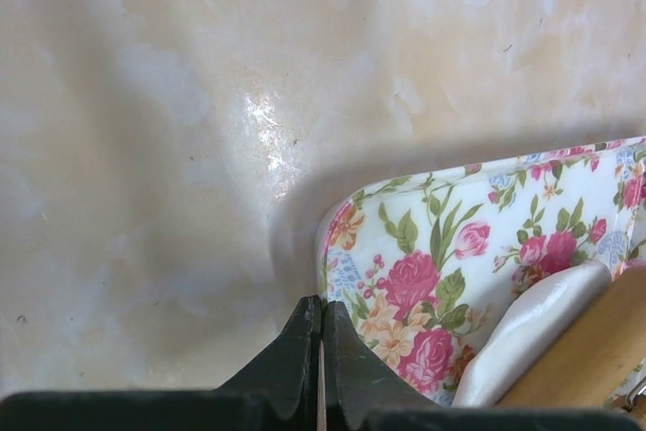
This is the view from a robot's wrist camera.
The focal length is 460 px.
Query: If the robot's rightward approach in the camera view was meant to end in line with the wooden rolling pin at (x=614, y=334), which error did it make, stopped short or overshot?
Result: stopped short
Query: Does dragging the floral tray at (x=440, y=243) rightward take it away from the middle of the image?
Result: yes
